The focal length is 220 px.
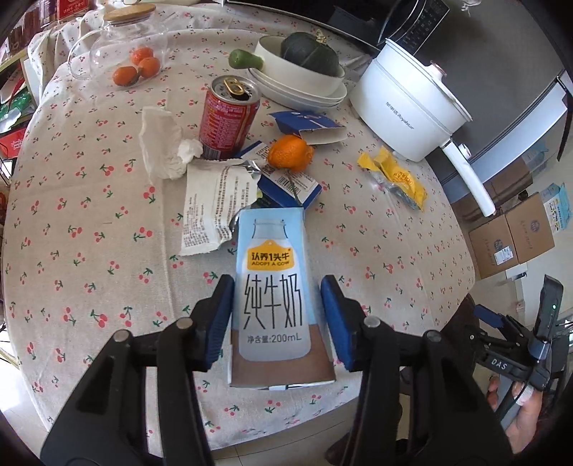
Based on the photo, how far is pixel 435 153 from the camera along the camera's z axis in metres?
0.51

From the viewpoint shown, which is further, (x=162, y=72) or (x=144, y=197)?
(x=162, y=72)

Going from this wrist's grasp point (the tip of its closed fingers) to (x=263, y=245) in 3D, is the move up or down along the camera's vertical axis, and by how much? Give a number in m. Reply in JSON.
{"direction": "up", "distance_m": 0.023}

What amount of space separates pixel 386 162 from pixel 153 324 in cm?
36.7

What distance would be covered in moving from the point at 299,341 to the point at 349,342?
0.089 ft

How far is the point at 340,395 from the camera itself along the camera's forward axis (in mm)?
165

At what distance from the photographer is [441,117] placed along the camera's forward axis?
26.8 centimetres

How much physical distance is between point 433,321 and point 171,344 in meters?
0.33

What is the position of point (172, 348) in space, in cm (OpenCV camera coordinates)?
(-3.6, 4.2, 6.1)

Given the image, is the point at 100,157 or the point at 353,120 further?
the point at 353,120

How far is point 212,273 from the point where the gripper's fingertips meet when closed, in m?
0.08

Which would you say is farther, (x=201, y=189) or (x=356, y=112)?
(x=356, y=112)

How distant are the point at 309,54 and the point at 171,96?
0.21m

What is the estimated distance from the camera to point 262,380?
0.250 feet

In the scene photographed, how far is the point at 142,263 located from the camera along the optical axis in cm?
16.3

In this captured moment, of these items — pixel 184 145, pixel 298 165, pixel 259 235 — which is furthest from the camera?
pixel 298 165

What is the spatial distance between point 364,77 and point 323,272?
1.257 ft

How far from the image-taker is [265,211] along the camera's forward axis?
0.14 m

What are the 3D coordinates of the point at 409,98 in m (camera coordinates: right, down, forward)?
(0.223, -0.214, 0.274)

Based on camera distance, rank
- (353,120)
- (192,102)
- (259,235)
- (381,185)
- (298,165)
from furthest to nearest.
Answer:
1. (353,120)
2. (381,185)
3. (192,102)
4. (298,165)
5. (259,235)

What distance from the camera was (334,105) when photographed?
307 millimetres

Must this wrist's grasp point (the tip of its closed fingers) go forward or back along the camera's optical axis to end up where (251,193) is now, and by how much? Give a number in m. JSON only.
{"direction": "forward", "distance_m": 0.031}

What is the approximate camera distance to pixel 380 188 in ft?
1.00

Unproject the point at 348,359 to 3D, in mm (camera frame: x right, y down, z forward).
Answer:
(26, 48, 66)

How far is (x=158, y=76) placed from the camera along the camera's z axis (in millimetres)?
259

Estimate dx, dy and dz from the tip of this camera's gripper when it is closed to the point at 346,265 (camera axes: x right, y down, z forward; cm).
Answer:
(7.5, 0.8, 9.6)

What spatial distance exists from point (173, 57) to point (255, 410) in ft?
1.71
